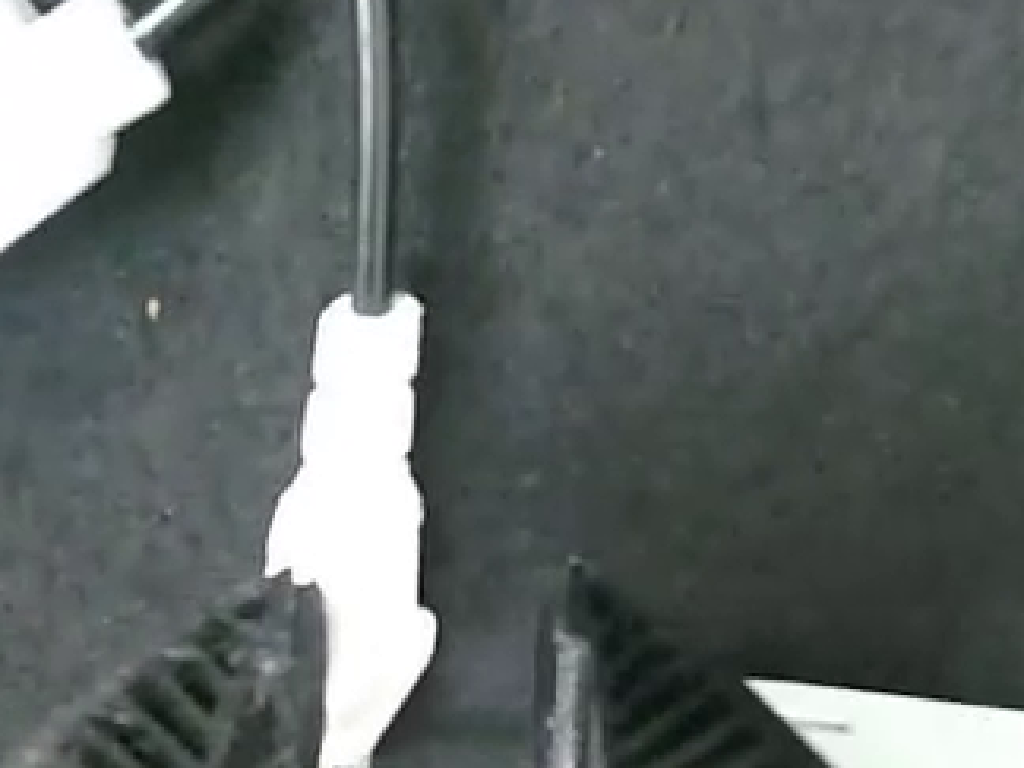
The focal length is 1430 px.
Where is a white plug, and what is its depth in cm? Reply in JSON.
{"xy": [346, 523], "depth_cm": 12.6}
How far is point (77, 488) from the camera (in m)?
0.13
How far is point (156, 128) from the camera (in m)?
0.12
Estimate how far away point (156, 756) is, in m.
0.11
